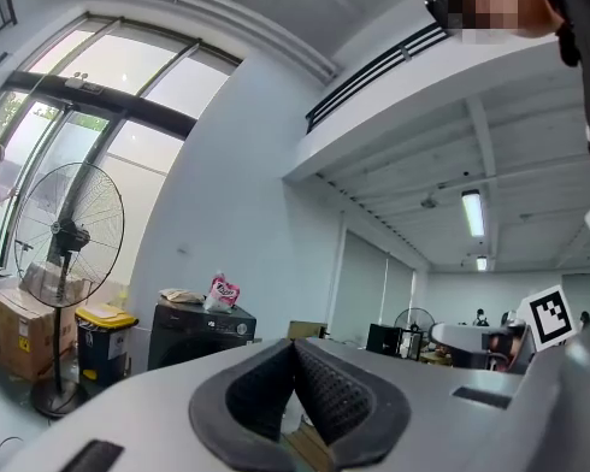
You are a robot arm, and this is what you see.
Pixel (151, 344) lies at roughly 0.7m from the camera.
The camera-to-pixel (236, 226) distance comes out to 1.8m.
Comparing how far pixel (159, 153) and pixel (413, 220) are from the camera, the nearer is pixel (159, 153).
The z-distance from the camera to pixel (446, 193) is 2.0m.
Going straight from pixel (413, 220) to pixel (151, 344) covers 3.8m.
